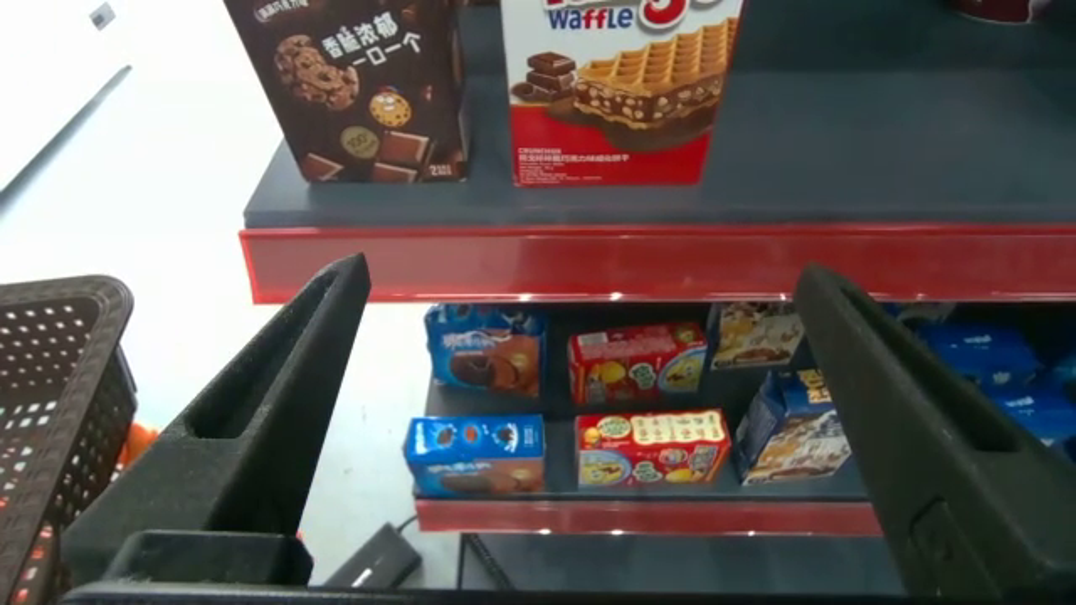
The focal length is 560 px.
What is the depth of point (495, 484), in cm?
55.5
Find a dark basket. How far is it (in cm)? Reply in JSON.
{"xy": [73, 420], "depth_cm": 28.8}
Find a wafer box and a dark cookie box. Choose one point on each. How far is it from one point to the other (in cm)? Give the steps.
Wafer box: at (617, 61), depth: about 22.2 cm
Dark cookie box: at (357, 61), depth: about 23.1 cm
Gap in the image plane: about 10.8 cm
Depth gap = 23.1 - 22.2 = 0.9 cm
Straight-line distance = sqrt(gap in the image plane^2 + depth gap^2) = sqrt(10.8^2 + 0.9^2) = 10.8 cm
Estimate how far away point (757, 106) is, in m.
0.331
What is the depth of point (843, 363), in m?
0.106
